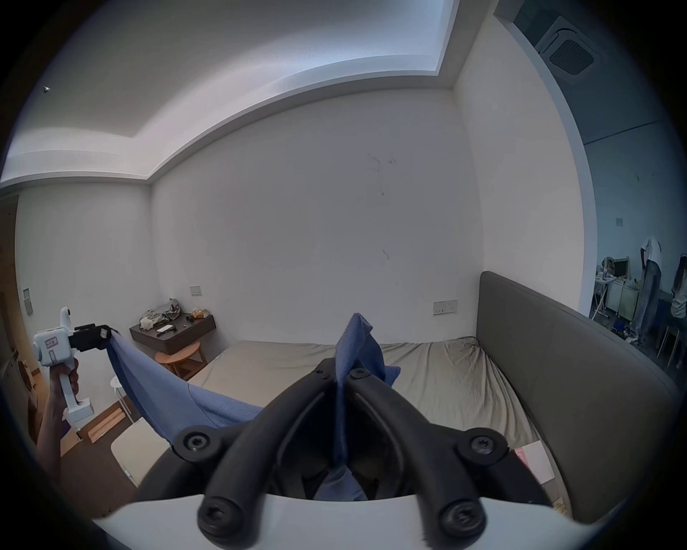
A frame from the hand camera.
(1) Given the point at column 305, row 159 and the point at column 268, row 334, return the one farther from the camera.
Solution: The point at column 268, row 334.
(2) How far from the camera would you say the point at column 248, row 337 is? (Unit: centimeters)
Solution: 166 cm.
(3) I need the actual distance from the point at column 223, row 276 to the point at column 337, row 279, not the on-screen one. (Unit: centimeters)
Solution: 103 cm.
(4) Quick one: depth of the point at column 283, row 265? (Unit: centimeters)
Solution: 145 cm.
